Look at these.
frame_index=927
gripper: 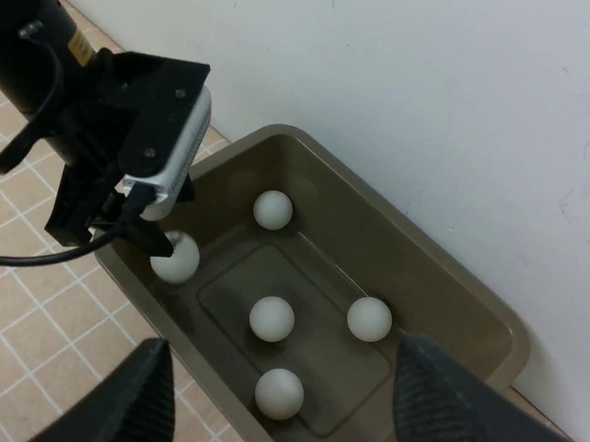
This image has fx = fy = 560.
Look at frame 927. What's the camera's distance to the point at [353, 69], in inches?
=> 17.9 in
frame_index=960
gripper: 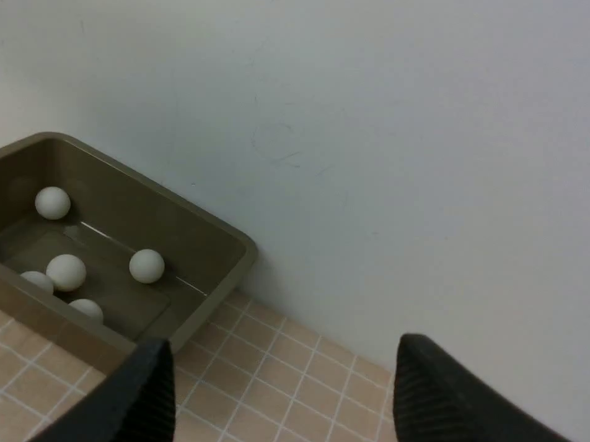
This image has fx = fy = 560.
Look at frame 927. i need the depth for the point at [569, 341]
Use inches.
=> 17.9 in
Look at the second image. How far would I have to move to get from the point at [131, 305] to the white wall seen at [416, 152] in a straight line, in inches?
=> 13.7 in
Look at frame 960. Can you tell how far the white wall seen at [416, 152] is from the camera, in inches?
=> 21.8 in
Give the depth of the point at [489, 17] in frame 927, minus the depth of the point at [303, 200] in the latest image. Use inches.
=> -10.5 in
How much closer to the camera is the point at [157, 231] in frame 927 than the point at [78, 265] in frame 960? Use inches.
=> 8.2 in
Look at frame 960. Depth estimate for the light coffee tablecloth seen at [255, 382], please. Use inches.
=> 23.8 in
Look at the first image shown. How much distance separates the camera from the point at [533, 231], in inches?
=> 16.6 in
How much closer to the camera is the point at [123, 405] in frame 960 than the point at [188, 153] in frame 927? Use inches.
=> 8.6 in
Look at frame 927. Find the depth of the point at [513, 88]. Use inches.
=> 14.6 in
